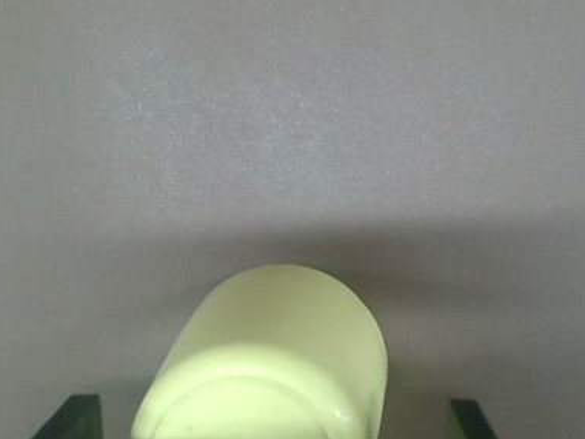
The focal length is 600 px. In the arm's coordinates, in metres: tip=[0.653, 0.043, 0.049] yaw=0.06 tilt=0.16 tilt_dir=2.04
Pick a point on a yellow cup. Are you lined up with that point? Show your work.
Yellow cup: at (256, 427)
Going straight down, the gripper lands at: (280, 415)
Error right in the image ≈ -0.001 m
Error up in the image ≈ 0.008 m, ignoring height (the point only appears below the landing spot because of the viewpoint)
Image right, in the arm's axes = (cos(yaw), sin(yaw)) = (cos(0.06), sin(0.06)) = (0.998, 0.060)
Image up, in the arm's axes = (-sin(yaw), cos(yaw)) = (-0.060, 0.998)
Move = error right × image right + error up × image up = -0.001 × (0.998, 0.060) + 0.008 × (-0.060, 0.998) = (-0.001, 0.008) m
New position = tip + move = (0.653, 0.043) + (-0.001, 0.008) = (0.652, 0.051) m
Length of the move = √((-0.001)² + 0.008²) = 0.008 m
Lined up (within 0.02 m)? 0.008 < 0.02, so yes
